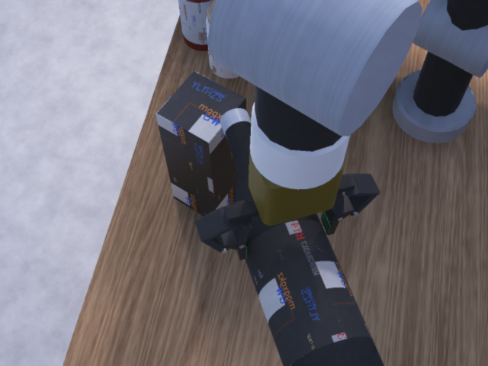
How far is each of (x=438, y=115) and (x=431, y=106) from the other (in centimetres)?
2.1

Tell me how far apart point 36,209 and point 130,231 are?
90.8 cm

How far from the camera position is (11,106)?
1828 millimetres

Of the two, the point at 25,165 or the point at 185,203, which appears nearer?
the point at 185,203

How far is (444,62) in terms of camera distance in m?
0.80

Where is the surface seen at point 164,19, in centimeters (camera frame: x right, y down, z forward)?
(-24.2, -49.7, 198.2)

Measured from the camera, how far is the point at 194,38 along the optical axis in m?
0.97

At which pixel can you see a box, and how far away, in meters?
(199, 143), 0.692 meters

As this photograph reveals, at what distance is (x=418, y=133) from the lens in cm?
89.4

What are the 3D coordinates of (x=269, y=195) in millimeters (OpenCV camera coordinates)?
(18, 9, 468)

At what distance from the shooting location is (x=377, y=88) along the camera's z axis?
0.38 meters

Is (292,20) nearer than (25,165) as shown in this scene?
Yes

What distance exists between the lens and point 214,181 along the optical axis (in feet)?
2.47

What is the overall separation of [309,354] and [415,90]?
0.50 metres

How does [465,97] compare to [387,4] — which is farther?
[465,97]

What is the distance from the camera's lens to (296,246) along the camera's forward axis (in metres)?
0.55

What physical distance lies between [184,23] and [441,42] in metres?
0.38

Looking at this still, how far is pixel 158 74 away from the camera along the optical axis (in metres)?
1.88
